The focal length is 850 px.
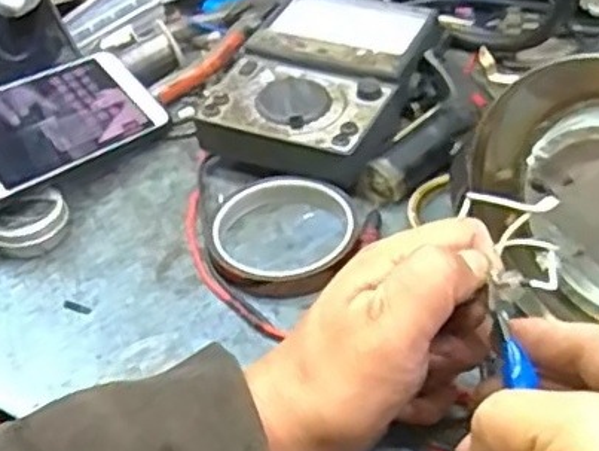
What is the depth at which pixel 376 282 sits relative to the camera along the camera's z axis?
348 mm

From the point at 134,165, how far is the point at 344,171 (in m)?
0.15

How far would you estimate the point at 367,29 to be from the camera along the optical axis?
2.145ft

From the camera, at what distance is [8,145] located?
54.1cm

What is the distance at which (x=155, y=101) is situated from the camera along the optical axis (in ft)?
2.02

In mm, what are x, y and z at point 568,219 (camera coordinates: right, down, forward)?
(127, -3, 406)

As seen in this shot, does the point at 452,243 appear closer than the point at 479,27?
Yes

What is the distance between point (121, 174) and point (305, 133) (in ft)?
0.46

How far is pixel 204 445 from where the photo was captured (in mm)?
324

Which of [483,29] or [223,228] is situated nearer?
[223,228]

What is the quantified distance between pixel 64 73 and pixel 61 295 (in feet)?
0.56

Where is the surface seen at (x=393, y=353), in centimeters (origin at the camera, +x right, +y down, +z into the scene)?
(3.6, 5.0, 33.3)

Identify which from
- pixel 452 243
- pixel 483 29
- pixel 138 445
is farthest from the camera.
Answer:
pixel 483 29

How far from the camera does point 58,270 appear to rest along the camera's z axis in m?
0.52

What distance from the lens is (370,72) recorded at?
56.1 centimetres

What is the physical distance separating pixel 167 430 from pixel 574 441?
5.89 inches

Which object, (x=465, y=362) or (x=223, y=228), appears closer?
(x=465, y=362)

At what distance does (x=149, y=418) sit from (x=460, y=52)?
0.41m

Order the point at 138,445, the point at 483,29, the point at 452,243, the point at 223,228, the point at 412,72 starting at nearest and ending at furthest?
the point at 138,445 < the point at 452,243 < the point at 223,228 < the point at 412,72 < the point at 483,29

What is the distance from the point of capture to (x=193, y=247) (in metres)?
0.52

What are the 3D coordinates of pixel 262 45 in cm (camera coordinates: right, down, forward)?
(-2.6, -12.4, 58.9)

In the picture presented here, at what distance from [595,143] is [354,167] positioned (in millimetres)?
187

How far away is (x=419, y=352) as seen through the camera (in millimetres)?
337
